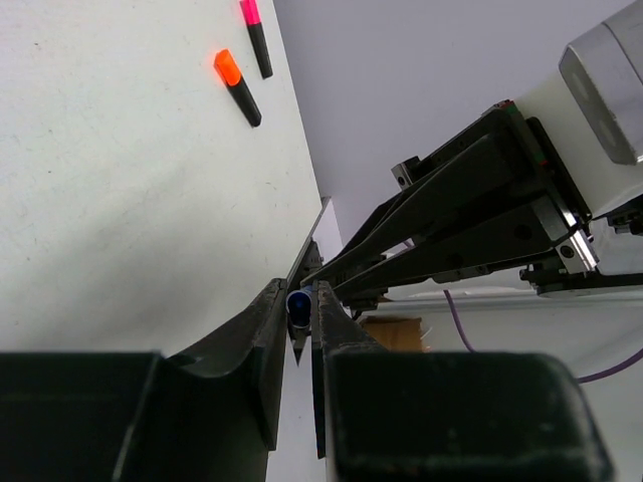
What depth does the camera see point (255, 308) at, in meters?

0.111 m

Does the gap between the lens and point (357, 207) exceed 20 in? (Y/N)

Y

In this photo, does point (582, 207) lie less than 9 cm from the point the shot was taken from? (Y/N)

N

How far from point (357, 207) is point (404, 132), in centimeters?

19.6 cm

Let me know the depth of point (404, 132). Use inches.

30.9 in

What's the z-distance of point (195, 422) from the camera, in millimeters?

50 mm

